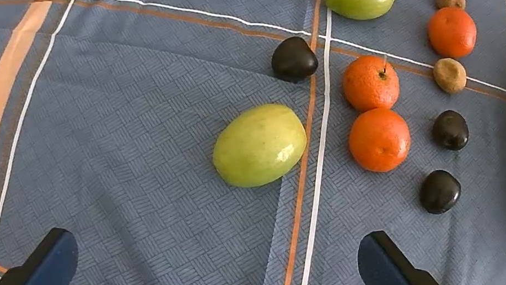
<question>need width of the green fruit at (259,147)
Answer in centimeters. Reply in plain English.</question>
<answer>It's about 4.8 centimetres across.</answer>
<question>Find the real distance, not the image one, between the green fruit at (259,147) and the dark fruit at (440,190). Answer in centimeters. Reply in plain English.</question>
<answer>roughly 11.2 centimetres</answer>
